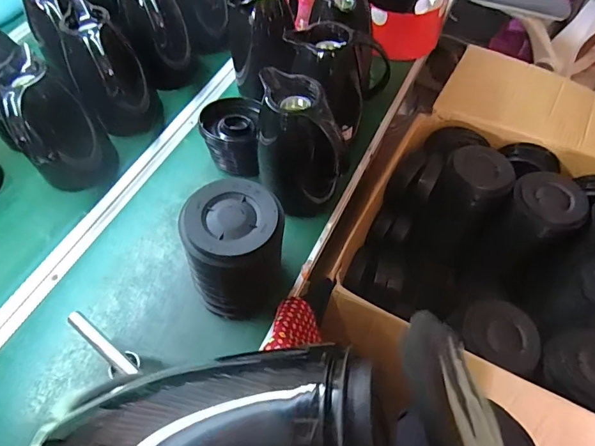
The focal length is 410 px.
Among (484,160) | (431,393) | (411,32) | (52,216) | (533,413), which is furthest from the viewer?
(411,32)

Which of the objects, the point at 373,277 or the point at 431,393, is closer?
the point at 431,393

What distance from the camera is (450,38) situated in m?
1.344

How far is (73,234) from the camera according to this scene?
65.9 cm

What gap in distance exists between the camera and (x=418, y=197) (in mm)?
808

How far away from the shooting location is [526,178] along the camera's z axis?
2.452 feet

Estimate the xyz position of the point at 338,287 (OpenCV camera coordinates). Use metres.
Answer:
(0.063, 0.100, 0.642)

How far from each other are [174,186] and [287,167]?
238 mm

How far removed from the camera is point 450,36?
1342 millimetres

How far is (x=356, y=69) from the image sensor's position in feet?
2.155

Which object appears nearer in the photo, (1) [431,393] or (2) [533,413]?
(1) [431,393]

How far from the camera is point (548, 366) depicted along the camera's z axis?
0.627 m

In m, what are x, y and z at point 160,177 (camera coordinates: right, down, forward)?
(-0.248, -0.081, 0.741)

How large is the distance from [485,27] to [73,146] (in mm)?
1209

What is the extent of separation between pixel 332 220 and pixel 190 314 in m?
0.263

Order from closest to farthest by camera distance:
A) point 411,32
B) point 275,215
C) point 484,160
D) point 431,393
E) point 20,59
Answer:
point 431,393, point 275,215, point 20,59, point 484,160, point 411,32

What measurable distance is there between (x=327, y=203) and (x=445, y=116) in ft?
1.211

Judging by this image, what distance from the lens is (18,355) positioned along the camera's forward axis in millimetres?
569

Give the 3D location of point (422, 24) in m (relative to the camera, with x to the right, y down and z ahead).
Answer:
(0.257, -0.410, 0.852)

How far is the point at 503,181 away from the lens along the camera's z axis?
0.761 m

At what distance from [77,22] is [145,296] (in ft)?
1.549

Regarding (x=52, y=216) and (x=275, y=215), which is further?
(x=52, y=216)

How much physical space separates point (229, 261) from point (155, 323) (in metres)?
0.189
